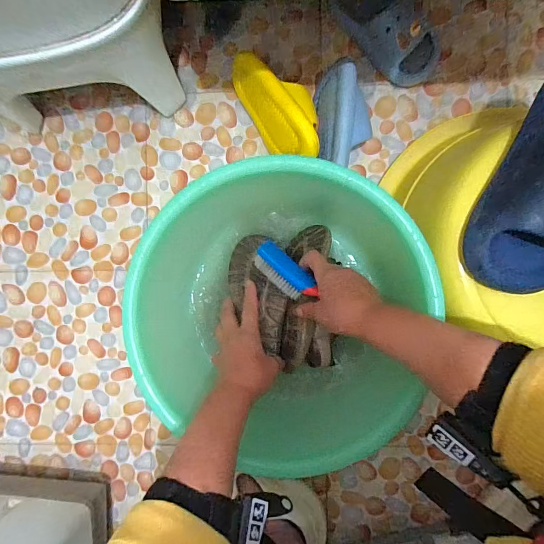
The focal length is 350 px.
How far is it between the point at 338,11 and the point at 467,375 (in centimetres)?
58.0

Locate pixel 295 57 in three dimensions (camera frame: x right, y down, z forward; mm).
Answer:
(40, -362, 588)

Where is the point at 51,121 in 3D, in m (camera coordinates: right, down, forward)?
(-0.384, -0.263, 0.609)

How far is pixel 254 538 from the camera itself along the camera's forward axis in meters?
0.329

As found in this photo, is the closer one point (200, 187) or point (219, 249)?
point (200, 187)

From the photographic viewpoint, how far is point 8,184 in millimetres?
614

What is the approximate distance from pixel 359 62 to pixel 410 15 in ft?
0.307

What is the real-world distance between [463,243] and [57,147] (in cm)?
65.5

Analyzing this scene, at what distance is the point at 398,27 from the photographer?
504 mm

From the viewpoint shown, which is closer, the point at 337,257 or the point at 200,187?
the point at 200,187

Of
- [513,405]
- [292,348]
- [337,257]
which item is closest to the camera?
[513,405]

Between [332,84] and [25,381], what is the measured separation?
0.696m

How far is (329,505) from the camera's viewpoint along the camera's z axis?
0.581m

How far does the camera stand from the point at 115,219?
60.5 cm

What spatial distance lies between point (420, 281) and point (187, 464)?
0.329 m

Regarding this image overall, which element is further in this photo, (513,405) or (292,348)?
(292,348)

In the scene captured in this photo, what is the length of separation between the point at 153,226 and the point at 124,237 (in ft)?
0.616

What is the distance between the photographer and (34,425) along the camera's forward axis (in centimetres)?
60.1

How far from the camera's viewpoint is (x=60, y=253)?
607mm

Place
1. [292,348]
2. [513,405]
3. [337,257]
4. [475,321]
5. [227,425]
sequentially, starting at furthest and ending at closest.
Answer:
[337,257] > [292,348] > [475,321] > [227,425] > [513,405]

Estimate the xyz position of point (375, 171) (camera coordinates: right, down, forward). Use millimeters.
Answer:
(170, -166, 573)

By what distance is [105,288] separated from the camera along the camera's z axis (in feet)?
1.980

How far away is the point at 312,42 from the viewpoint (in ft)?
1.909
